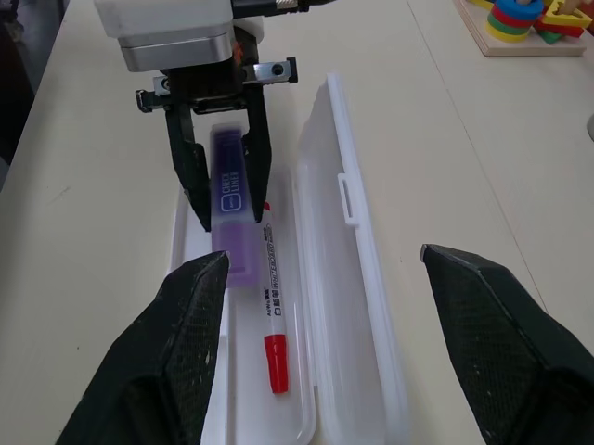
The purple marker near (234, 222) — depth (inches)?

8.2 inches

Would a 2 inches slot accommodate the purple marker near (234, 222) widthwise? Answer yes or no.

yes

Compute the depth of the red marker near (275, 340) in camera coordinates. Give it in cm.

22.0 centimeters

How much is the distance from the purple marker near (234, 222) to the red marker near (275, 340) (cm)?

7.5 centimeters

